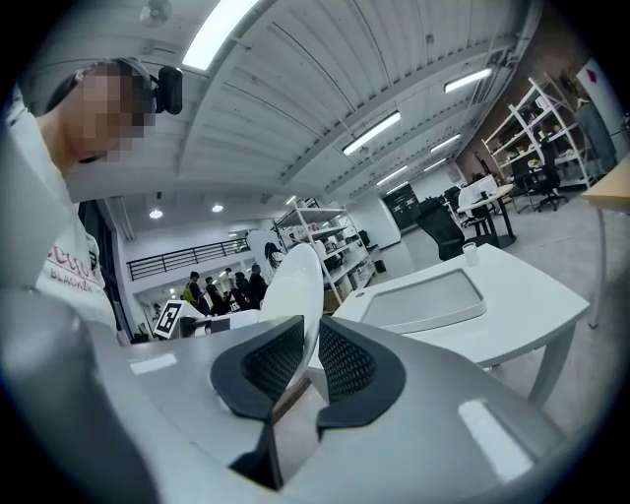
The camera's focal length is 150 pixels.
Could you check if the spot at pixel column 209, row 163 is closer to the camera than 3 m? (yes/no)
yes
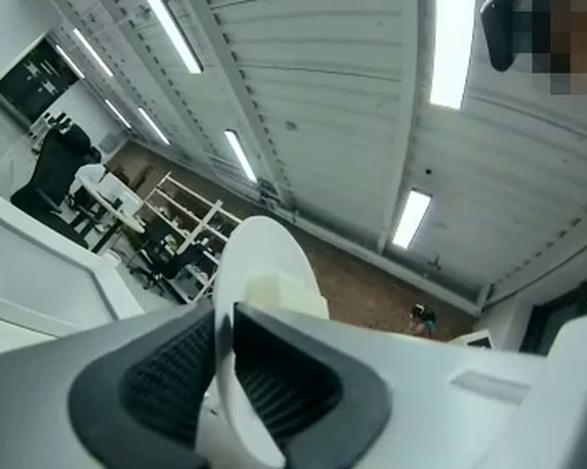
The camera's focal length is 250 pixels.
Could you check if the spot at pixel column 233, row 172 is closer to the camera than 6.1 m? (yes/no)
yes
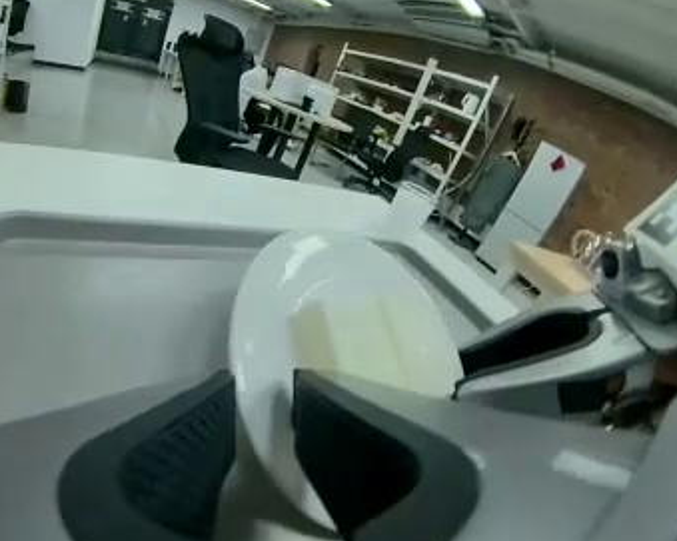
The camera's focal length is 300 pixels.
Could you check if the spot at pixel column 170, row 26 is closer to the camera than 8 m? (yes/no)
yes
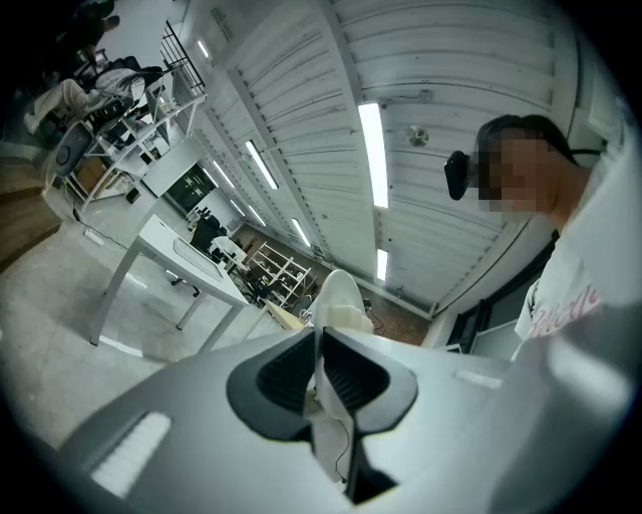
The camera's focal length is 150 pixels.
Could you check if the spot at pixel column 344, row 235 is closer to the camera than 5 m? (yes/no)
yes
